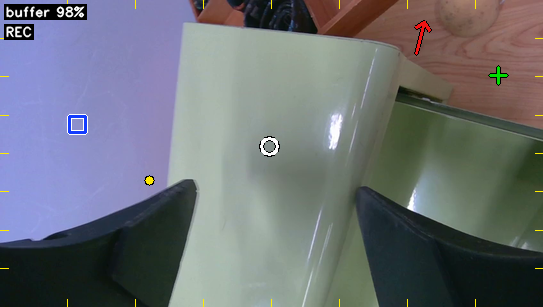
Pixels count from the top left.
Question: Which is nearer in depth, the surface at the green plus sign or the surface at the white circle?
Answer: I'd say the surface at the white circle.

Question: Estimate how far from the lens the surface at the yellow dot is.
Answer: Somewhere near 49.0 cm.

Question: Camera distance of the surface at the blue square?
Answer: That's 40.0 cm.

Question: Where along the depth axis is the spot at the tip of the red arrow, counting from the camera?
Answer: 26.7 cm or so.

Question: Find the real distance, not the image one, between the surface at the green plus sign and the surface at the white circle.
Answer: That's roughly 21.8 cm.

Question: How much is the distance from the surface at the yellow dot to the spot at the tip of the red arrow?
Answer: It's about 46.6 cm.

